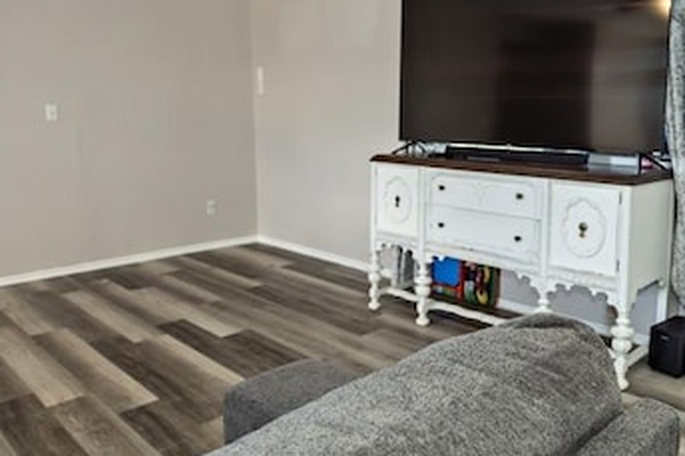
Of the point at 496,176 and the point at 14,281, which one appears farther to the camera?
the point at 14,281

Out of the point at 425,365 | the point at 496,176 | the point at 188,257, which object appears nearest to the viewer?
the point at 425,365

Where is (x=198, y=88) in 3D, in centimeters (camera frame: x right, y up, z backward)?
(-116, 117, -513)

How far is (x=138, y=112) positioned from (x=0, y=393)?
257 cm

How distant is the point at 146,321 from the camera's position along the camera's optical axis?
12.0 feet

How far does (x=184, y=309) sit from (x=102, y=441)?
1450mm

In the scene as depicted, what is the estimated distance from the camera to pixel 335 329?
341cm

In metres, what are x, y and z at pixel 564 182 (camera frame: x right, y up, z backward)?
(1.01, 0.21, -2.61)

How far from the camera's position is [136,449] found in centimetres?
234

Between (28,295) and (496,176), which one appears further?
(28,295)

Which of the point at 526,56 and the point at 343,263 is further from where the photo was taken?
the point at 343,263

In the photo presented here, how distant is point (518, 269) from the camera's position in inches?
114

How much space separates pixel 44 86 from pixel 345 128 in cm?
207

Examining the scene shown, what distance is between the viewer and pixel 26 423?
258cm

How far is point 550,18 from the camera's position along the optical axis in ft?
9.44

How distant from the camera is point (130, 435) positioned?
244 centimetres

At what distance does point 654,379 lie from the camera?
2625 millimetres

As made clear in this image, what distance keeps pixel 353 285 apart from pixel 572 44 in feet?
7.15

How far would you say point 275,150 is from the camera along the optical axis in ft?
17.4

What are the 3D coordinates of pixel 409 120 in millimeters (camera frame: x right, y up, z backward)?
(426, 675, -3695)

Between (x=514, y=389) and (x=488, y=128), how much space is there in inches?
106

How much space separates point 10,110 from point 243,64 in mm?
1788

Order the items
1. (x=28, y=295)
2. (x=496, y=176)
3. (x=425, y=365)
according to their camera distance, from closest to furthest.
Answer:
(x=425, y=365), (x=496, y=176), (x=28, y=295)
